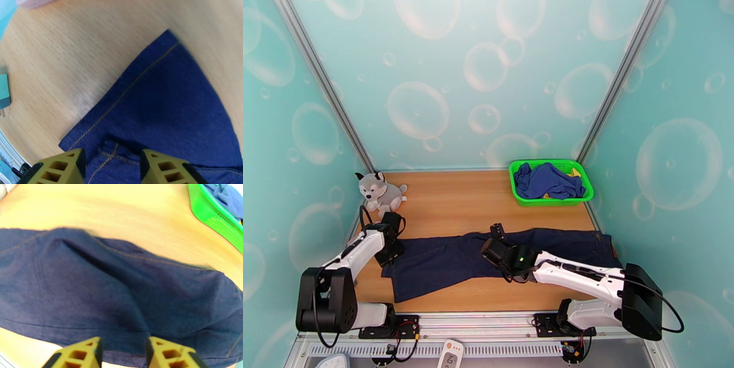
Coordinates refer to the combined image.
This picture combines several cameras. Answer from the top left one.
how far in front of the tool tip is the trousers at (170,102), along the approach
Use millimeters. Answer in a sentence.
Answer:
The fingertips would draw even with the trousers at (170,102) after a forward move of 30 mm.
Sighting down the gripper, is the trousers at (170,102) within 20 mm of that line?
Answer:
no
